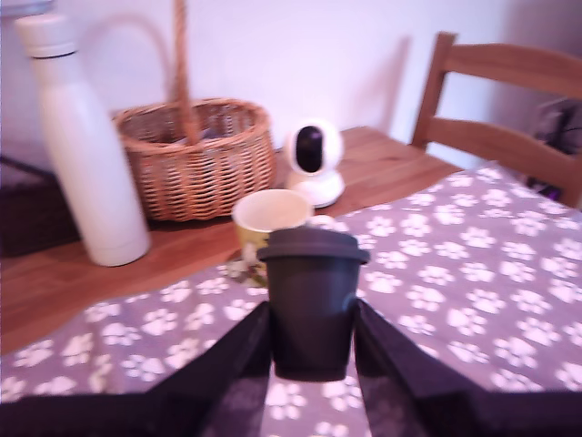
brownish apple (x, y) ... no brownish apple visible
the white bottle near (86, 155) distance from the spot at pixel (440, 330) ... 369 mm
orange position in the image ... not in frame
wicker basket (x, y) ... (195, 155)
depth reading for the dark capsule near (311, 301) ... 113 mm
